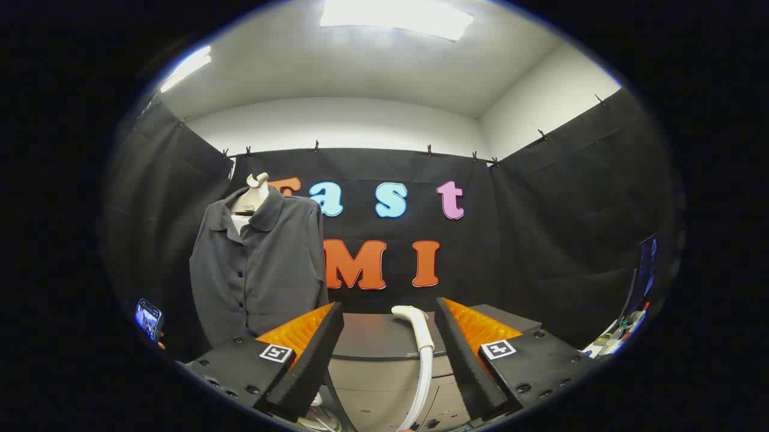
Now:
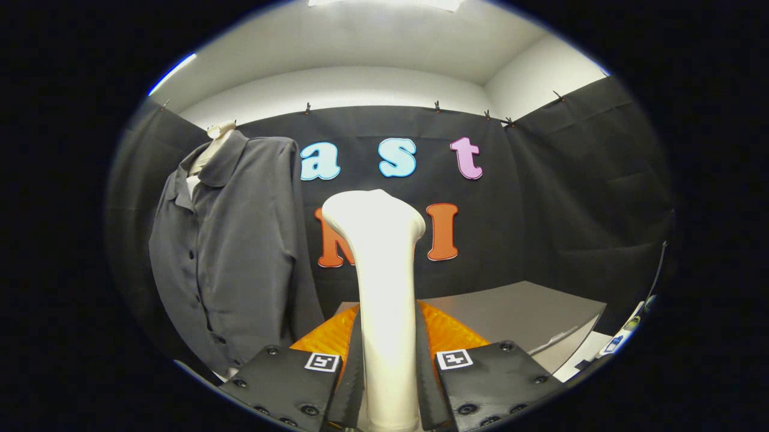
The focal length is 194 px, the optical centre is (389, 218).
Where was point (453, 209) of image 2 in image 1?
[435, 245]
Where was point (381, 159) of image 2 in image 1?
[377, 202]
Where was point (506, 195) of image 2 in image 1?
[485, 232]
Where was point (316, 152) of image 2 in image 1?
[323, 191]
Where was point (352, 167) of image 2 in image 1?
[353, 206]
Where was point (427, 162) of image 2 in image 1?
[416, 204]
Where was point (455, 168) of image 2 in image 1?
[440, 209]
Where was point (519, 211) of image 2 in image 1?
[496, 245]
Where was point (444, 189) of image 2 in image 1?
[430, 228]
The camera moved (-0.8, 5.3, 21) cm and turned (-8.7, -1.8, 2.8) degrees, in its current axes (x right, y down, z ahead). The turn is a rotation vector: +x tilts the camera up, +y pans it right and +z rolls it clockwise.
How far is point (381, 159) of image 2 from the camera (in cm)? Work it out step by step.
Same point in image 1: (377, 202)
Lens distortion: too large to triangulate
Depth ~ 97.7 cm
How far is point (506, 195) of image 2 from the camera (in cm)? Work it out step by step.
Same point in image 1: (485, 232)
Lens distortion: too large to triangulate
Depth ~ 107.0 cm
